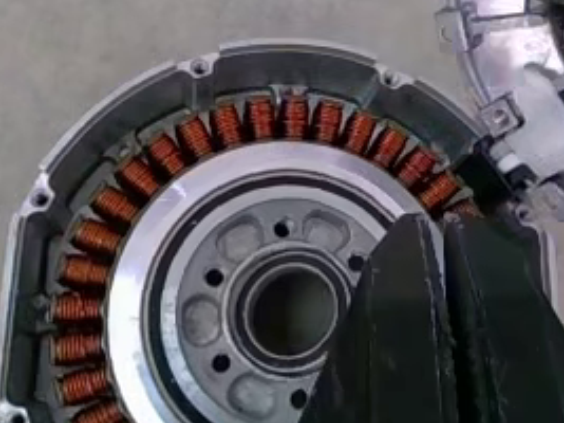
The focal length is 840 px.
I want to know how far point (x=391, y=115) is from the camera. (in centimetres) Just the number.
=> 16
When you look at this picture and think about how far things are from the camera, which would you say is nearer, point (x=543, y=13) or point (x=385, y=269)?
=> point (x=385, y=269)
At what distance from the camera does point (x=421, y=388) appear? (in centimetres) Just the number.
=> 7
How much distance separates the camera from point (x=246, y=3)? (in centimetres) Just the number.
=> 20
